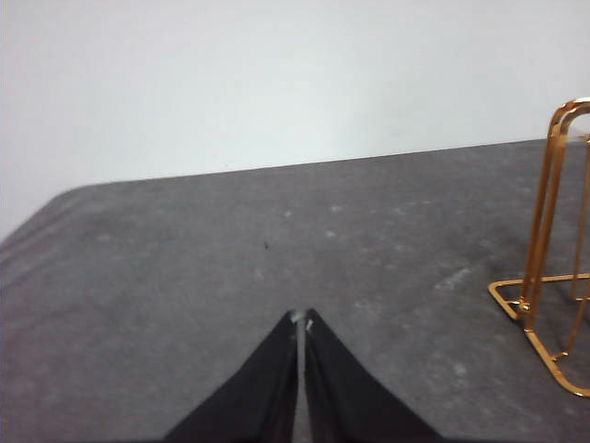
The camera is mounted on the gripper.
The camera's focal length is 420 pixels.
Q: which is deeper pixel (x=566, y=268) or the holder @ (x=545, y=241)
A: pixel (x=566, y=268)
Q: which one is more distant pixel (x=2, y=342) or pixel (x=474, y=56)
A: pixel (x=474, y=56)
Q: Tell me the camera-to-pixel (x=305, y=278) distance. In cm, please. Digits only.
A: 42.4
